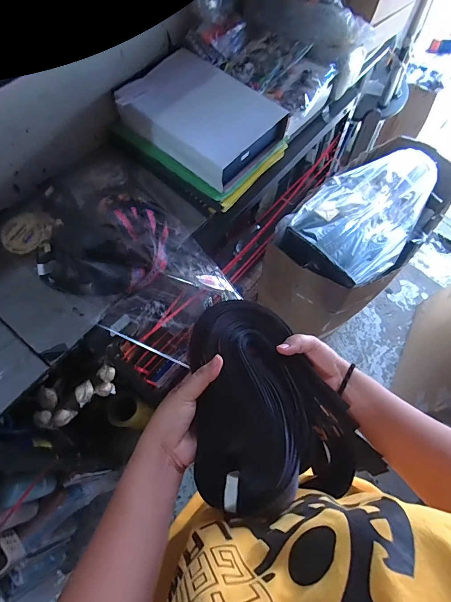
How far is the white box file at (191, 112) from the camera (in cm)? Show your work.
Endpoints: (131, 81), (249, 165)
True span ~ 30.6 cm
Apparent span = sqrt((249 - 131)**2 + (165 - 81)**2) = 145 px
Focal length ~ 350 px
Distance from the camera = focal length * true span / apparent span = 350 * 30.6 / 145 = 73.9 cm
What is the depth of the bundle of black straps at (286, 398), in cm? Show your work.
Endpoints: (247, 301), (247, 517)
True span ~ 23.9 cm
Apparent span = 517 - 301 = 216 px
Distance from the camera = focal length * true span / apparent span = 350 * 23.9 / 216 = 38.7 cm
